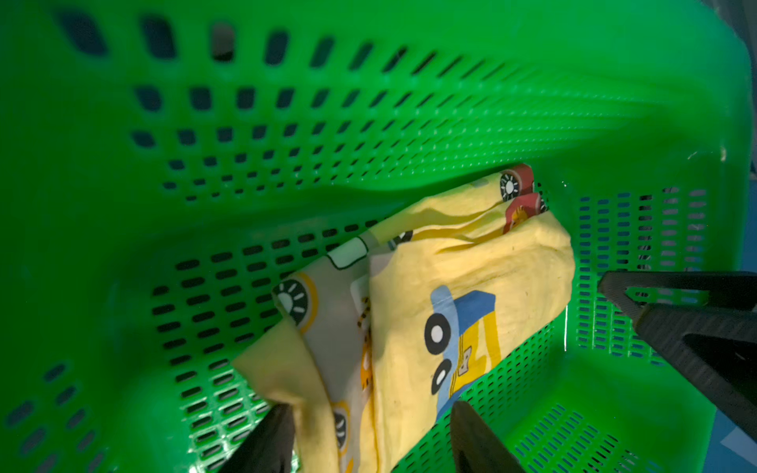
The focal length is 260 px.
<question>Is the pillowcase located at (471, 261) less than 42 mm away from the gripper tips or not? Answer yes or no.</question>
<answer>no</answer>
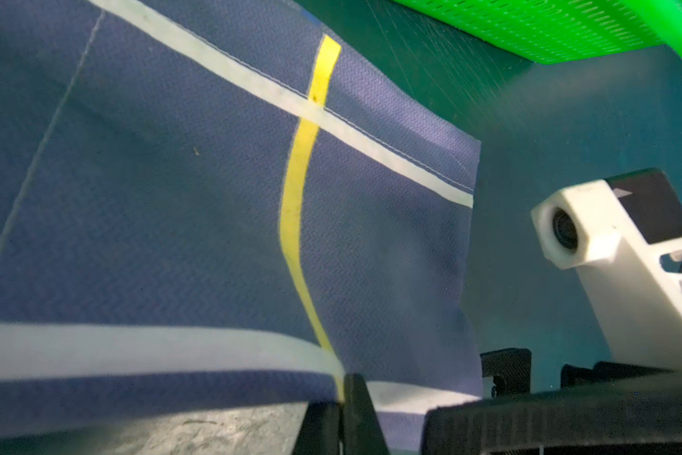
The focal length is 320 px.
<question>Is the folded pillowcase located at (190, 185) less than 48 mm away from the gripper tips or not? Answer yes or no.</question>
<answer>no</answer>
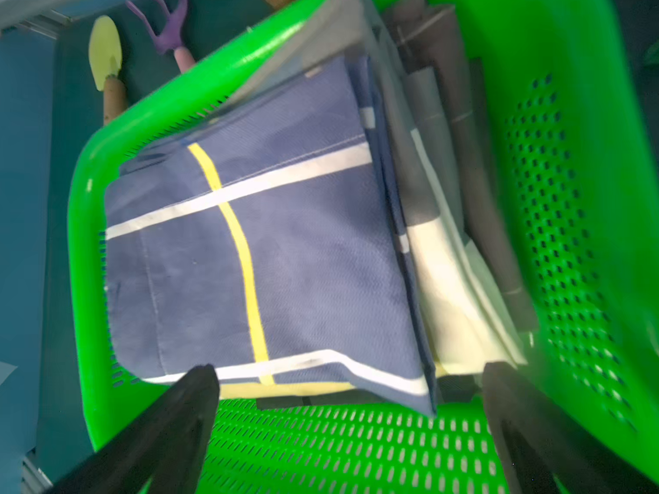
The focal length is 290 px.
<question>Is the pillowcase located at (265, 253) less than 120 mm away from the gripper tips or not? Answer yes or no.</question>
<answer>yes</answer>
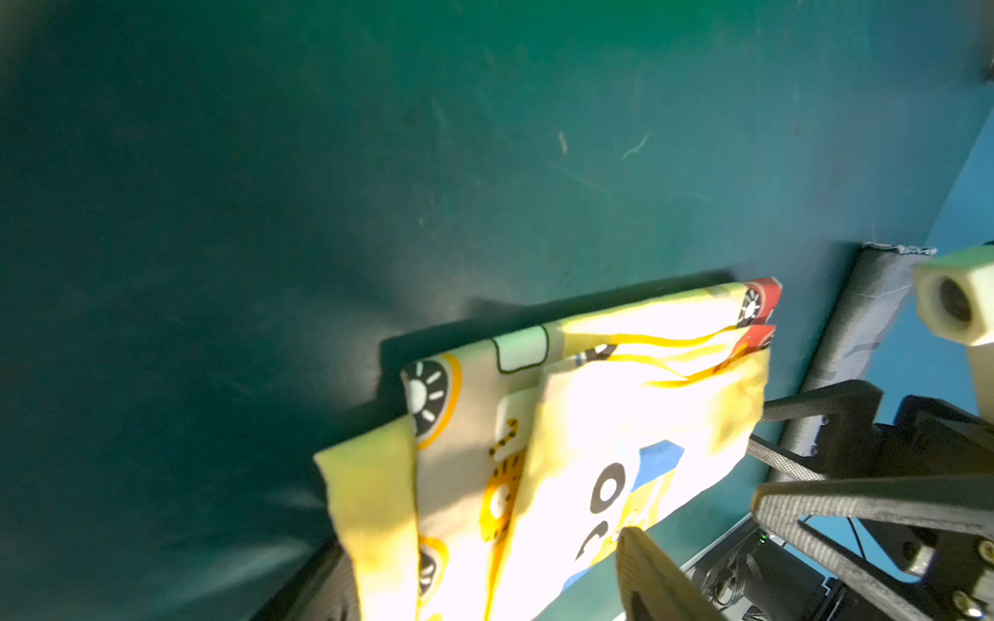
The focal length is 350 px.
<question>Is the pillowcase located at (565, 430) less than 20 mm away from the gripper tips or not? Answer yes or no.</question>
<answer>no</answer>
